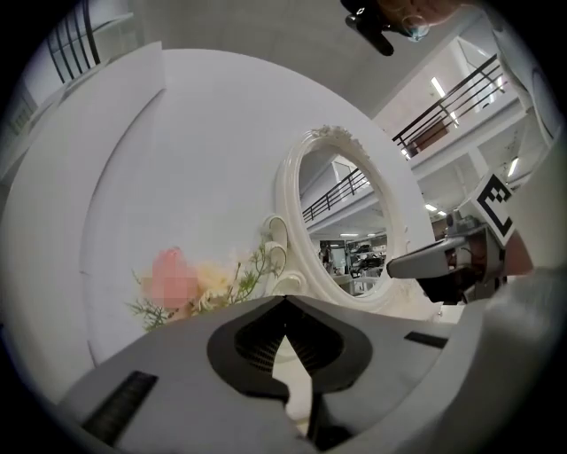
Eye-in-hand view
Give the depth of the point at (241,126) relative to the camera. 39.2 cm
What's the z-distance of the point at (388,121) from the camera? 307.4 cm
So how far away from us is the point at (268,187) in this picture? 35.5 cm
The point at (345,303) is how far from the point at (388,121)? 570.0 cm
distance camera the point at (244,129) 39.2 cm
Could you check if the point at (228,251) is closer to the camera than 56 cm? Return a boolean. True
